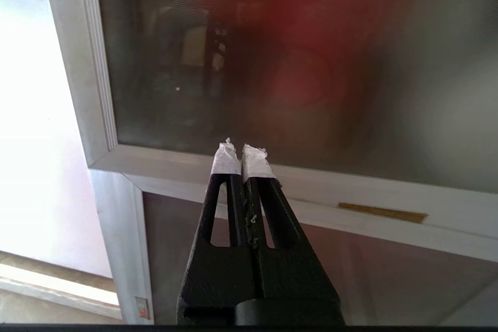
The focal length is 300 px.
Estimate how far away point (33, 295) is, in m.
1.08
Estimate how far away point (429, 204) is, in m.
0.30
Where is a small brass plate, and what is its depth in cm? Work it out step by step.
Location: (381, 212)
Edge pixels: (337, 205), (425, 219)
Apparent size = √((425 - 337)² + (219 - 205)²) = 89 px
Actual size ≈ 8.9 cm
Distance = focal length · actual size / apparent size = 300 · 8.9 / 89 = 30.0 cm
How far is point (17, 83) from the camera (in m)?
0.56
